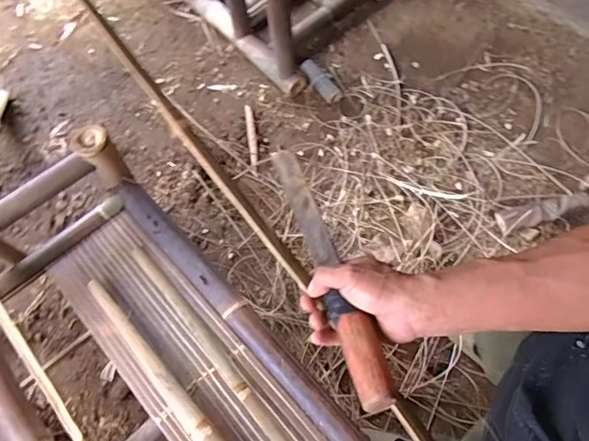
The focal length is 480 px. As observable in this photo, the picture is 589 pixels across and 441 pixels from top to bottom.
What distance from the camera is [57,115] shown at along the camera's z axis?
1664 mm

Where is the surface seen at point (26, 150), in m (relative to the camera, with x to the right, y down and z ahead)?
(-0.911, -0.237, 1.617)

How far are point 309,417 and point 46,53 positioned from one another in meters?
1.595

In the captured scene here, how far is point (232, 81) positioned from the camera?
1.712m

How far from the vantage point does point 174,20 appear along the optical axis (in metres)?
1.801

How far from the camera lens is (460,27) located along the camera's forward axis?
1759 mm

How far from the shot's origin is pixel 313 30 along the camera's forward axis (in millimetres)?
1751

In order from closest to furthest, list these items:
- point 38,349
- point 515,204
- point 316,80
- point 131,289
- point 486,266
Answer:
point 486,266, point 131,289, point 38,349, point 515,204, point 316,80

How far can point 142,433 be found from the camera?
3.330 feet

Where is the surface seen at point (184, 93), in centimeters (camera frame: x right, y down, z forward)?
(-39.1, -45.4, 169.1)

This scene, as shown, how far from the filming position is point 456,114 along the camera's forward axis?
1629 millimetres

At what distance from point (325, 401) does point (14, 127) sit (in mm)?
1419

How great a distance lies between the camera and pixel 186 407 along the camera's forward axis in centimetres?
95.9

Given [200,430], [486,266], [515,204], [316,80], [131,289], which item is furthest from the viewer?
[316,80]

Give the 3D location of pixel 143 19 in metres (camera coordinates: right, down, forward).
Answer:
(-0.581, -0.774, 1.831)

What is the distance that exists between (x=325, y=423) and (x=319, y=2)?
1.466 meters

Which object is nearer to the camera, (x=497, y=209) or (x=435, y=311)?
(x=435, y=311)

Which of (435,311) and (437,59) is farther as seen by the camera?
(437,59)

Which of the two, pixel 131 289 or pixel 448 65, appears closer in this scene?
pixel 131 289

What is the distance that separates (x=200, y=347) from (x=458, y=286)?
74.6 cm

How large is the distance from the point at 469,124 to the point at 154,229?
1.093 metres

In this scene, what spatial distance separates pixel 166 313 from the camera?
107.1 centimetres

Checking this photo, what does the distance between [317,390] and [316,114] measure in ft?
3.215
